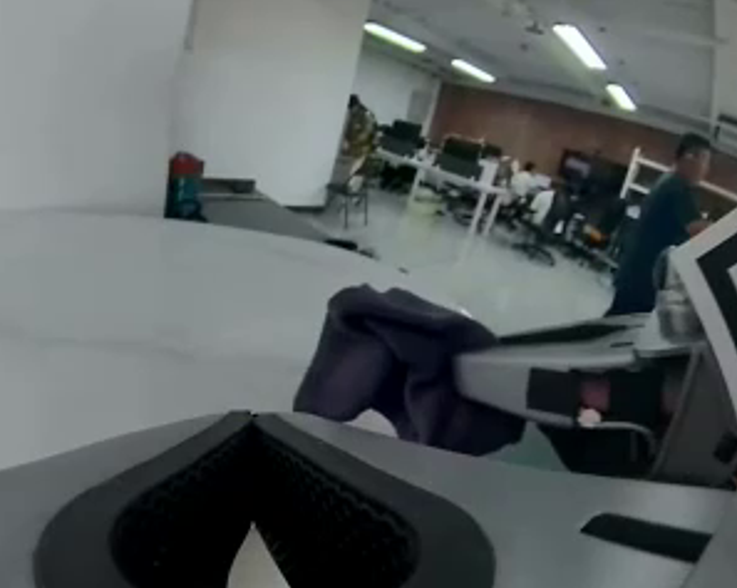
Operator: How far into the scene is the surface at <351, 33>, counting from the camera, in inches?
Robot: Somewhere near 135.3 inches.
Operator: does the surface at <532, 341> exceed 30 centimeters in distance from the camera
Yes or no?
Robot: No
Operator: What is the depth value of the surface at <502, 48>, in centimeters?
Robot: Roughly 469.6 centimeters.
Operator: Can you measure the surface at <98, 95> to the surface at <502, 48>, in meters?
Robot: Roughly 5.781 meters.
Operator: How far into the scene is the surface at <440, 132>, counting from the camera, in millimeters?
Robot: I'd estimate 5401 millimeters.
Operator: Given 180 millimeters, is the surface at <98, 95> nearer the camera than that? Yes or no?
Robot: No
